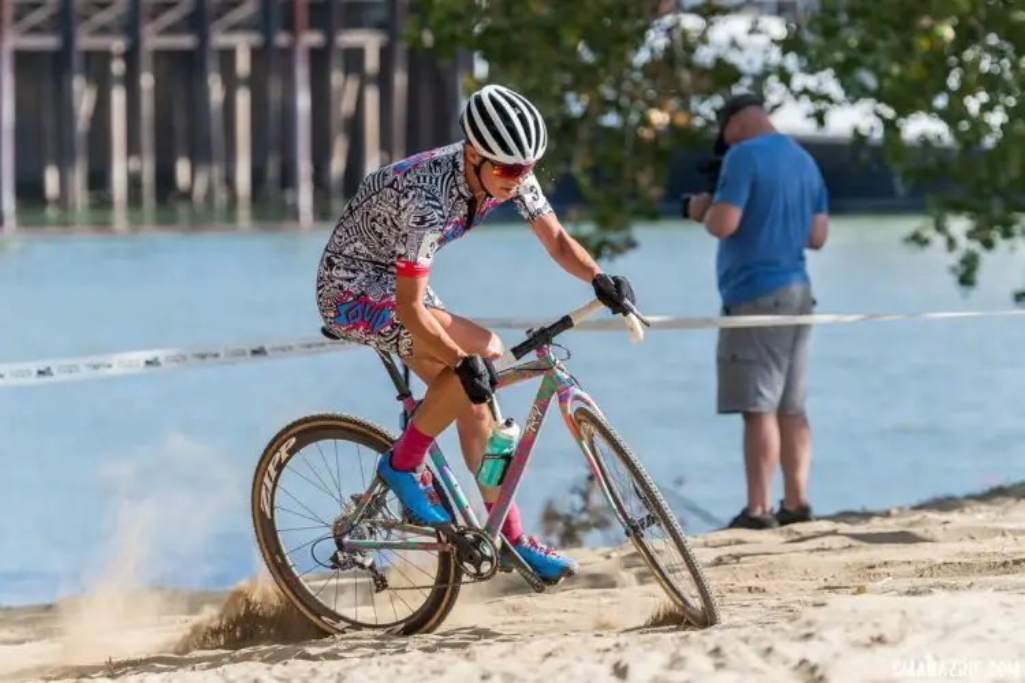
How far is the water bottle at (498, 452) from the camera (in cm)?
1320.3
